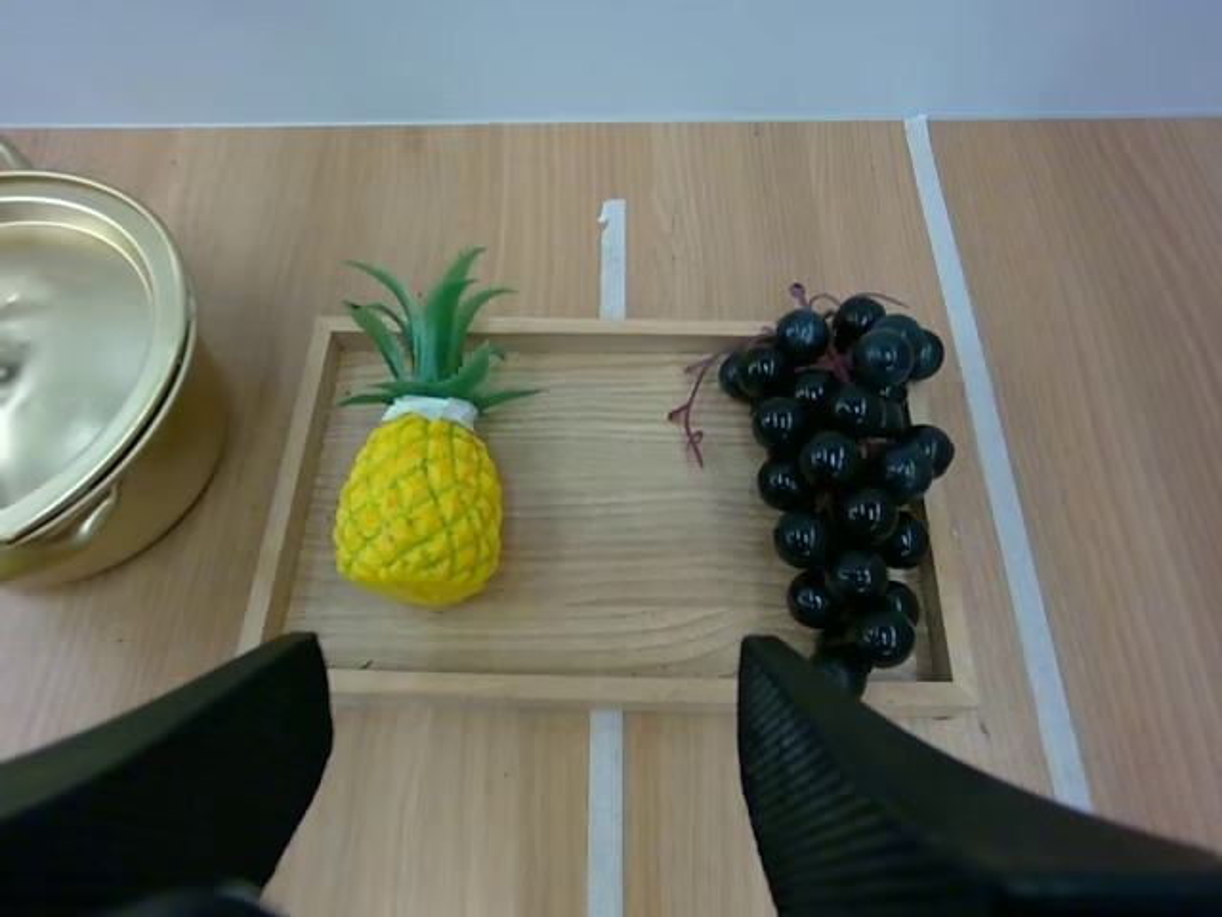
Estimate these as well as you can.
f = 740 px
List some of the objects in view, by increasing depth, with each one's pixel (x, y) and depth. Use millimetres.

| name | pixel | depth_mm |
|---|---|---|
| yellow toy pineapple | [419, 516] | 240 |
| black grape bunch | [844, 469] | 251 |
| gold metal pot | [113, 411] | 254 |
| wooden tray | [632, 574] | 290 |

